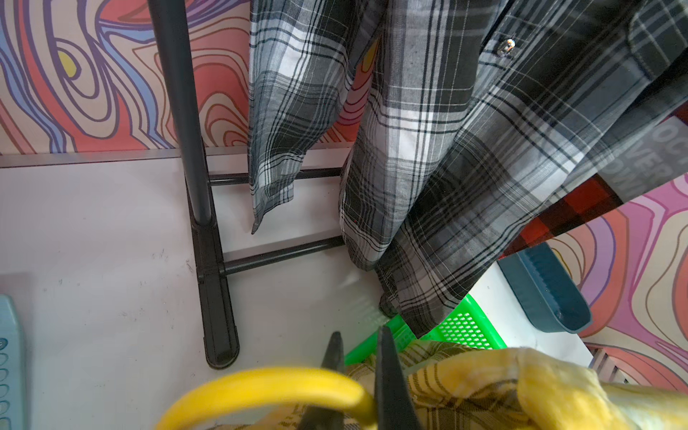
**Question:** I need to know which is nearer the camera, pixel (285, 313) or pixel (543, 309).
A: pixel (543, 309)
B: pixel (285, 313)
**Answer:** B: pixel (285, 313)

**Question:** Tell me the distance from the camera to pixel (516, 359).
A: 13.2 cm
B: 8.1 cm
**Answer:** A: 13.2 cm

**Question:** I'd like the distance from the camera to pixel (196, 190).
A: 30.6 cm
B: 20.5 cm
**Answer:** A: 30.6 cm

**Question:** What is the direct line distance between pixel (100, 307) and pixel (196, 190)?
A: 10.4 cm
B: 18.4 cm
**Answer:** B: 18.4 cm

**Question:** Pixel (188, 309) is how far from the camera?
A: 138.6 cm
B: 16.7 cm
C: 68.4 cm
D: 33.8 cm
**Answer:** D: 33.8 cm

**Question:** What's the camera depth reading for pixel (531, 234)?
A: 51.3 cm
B: 35.1 cm
**Answer:** B: 35.1 cm

**Question:** Need depth of pixel (100, 307) from the camera.
A: 49.1 cm
B: 30.4 cm
**Answer:** B: 30.4 cm

